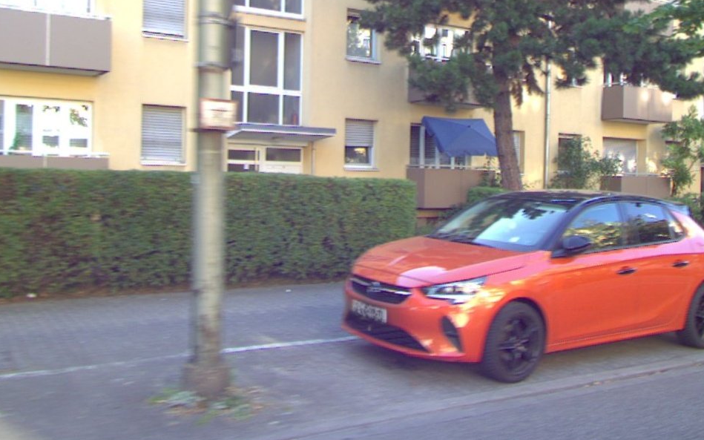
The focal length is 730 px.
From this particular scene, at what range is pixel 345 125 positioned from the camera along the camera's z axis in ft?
62.8

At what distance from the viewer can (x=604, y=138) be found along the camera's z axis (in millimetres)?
25114

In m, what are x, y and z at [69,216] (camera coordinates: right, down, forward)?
(-3.20, -0.04, 8.08)

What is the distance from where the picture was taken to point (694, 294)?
23.9 feet

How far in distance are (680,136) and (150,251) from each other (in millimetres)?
21997

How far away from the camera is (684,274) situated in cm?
706

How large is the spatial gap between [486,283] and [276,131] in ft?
39.7

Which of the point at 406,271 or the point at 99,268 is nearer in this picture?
the point at 406,271

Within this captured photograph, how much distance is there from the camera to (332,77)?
1859 cm

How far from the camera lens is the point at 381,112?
64.1 ft

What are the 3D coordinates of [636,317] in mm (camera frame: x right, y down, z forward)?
(2541, 835, 6767)

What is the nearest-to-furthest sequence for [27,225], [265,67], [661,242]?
1. [661,242]
2. [27,225]
3. [265,67]

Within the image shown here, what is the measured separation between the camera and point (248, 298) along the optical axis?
8.79m

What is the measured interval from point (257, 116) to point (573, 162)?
35.2 feet

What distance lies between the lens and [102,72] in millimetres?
15407

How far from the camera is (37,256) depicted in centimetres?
814

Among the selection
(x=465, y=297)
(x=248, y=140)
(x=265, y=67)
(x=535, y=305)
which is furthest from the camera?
(x=265, y=67)

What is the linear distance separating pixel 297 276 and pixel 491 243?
4.53 m

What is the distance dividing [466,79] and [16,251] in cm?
869

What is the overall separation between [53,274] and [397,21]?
28.3 ft

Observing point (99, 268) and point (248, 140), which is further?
point (248, 140)

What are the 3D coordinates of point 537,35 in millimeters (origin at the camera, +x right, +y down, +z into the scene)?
(3506, -3394, 13947)

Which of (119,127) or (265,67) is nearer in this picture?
(119,127)
